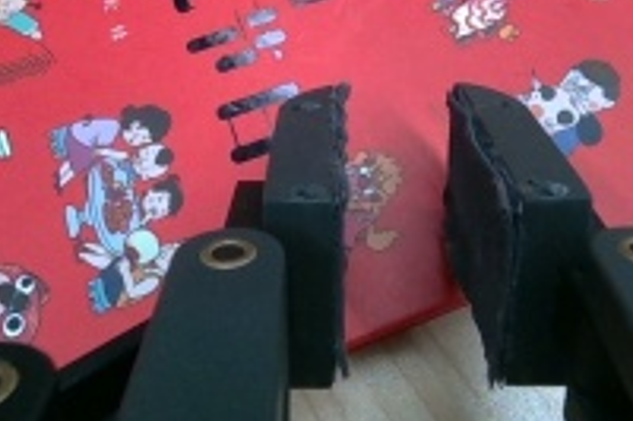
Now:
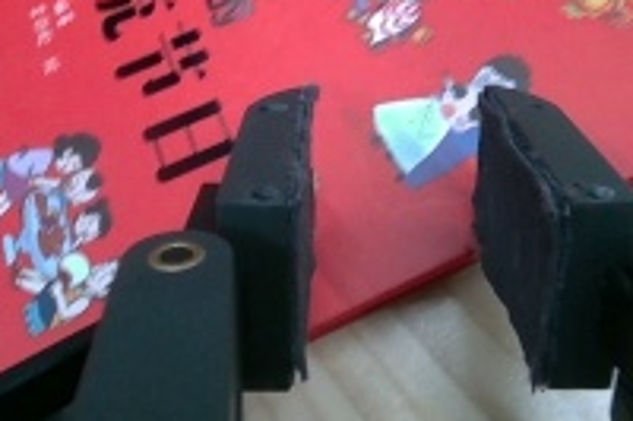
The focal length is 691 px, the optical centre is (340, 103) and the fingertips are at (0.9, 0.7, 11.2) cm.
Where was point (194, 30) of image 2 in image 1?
[271, 8]
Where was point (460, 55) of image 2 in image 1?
[548, 56]
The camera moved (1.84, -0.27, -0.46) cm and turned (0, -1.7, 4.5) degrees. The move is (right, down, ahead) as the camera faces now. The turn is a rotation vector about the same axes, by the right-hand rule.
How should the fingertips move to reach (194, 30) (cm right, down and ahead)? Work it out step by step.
Same point in image 1: (271, 8)
Lens distortion: small
With the camera's turn undone = (271, 8) rotated by (0, 1.7, -4.5) degrees = (284, 13)
Disparity in x = 284 - 194 = 90 px
Pixels from centre = 284 - 340 = -56 px
Depth = (focal length * move right - pixels from centre * move ahead) / disparity = (691 * 1.84 - (-56) * (-0.46)) / 90 = (1271.44 - 25.76) / 90 = 1245.68 / 90 = 13.8 cm
Right of the camera = (x - centre x) * depth / focal length = (194 - 340) * 13.8 / 691 = -2.9 cm
Down from the camera = (y - centre y) * depth / focal length = (30 - 103) * 13.8 / 691 = -1.5 cm
Offset = (right, down, depth) - fingertips = (-2.9, -1.5, 13.8) - (0.9, 0.7, 11.2) = (-3.8, -2.2, 2.6) cm
Between the fingers? no
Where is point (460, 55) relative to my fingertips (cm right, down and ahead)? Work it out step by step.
Same point in image 1: (548, 56)
Lens distortion: small
With the camera's turn undone = (548, 56) rotated by (0, 1.7, -4.5) degrees = (566, 38)
Disparity in x = 566 - 460 = 106 px
Pixels from centre = 566 - 340 = 226 px
Depth = (focal length * move right - pixels from centre * move ahead) / disparity = (691 * 1.84 - 226 * (-0.46)) / 106 = (1271.44 - (-103.96)) / 106 = 1375.4 / 106 = 13.0 cm
Right of the camera = (x - centre x) * depth / focal length = (460 - 340) * 13.0 / 691 = 2.3 cm
Down from the camera = (y - centre y) * depth / focal length = (55 - 103) * 13.0 / 691 = -0.9 cm
Offset = (right, down, depth) - fingertips = (2.3, -0.9, 13.0) - (0.9, 0.7, 11.2) = (1.4, -1.6, 1.8) cm
Between the fingers? no
